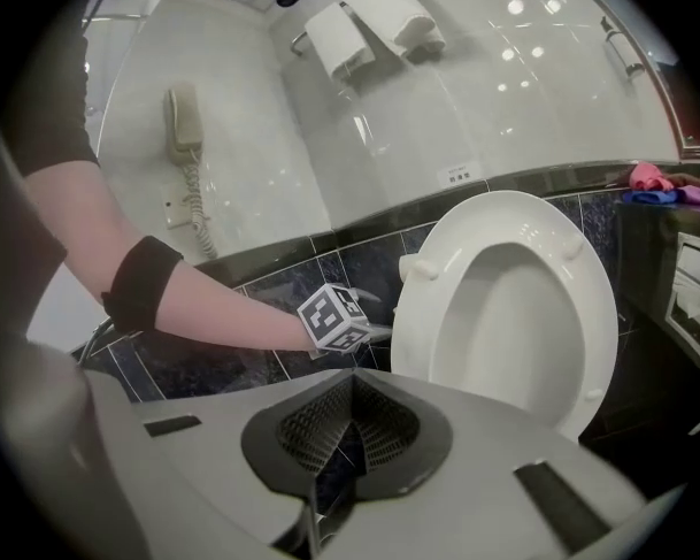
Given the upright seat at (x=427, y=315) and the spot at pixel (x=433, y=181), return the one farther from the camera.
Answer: spot at pixel (x=433, y=181)
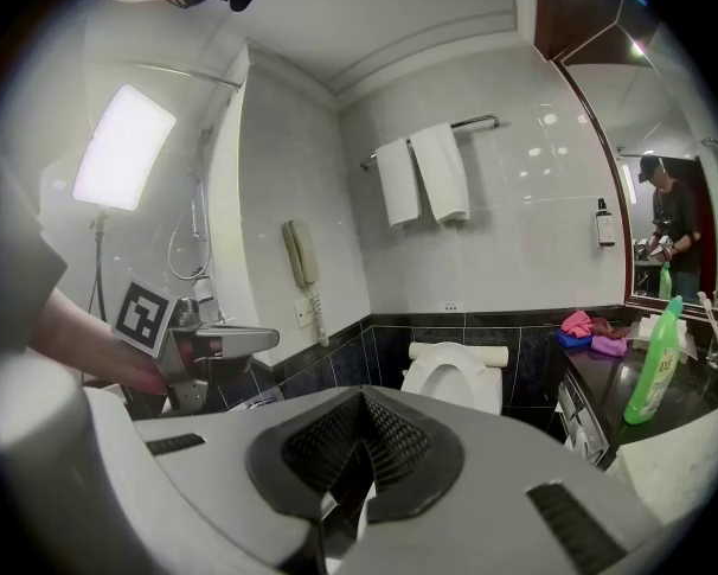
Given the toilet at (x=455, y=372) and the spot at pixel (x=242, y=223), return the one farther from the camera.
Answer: toilet at (x=455, y=372)
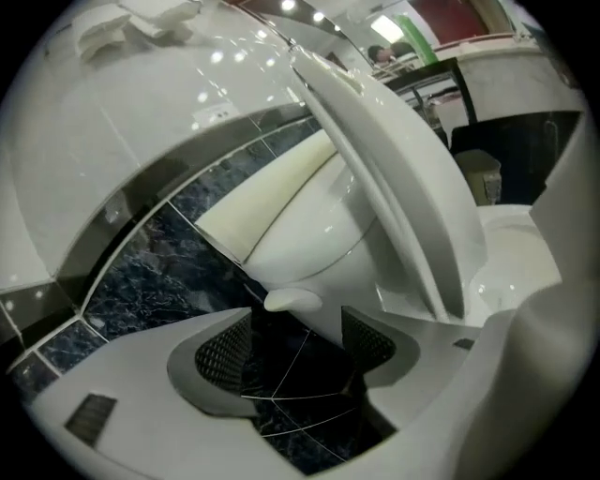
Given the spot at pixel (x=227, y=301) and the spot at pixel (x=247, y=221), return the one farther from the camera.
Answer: spot at pixel (x=227, y=301)
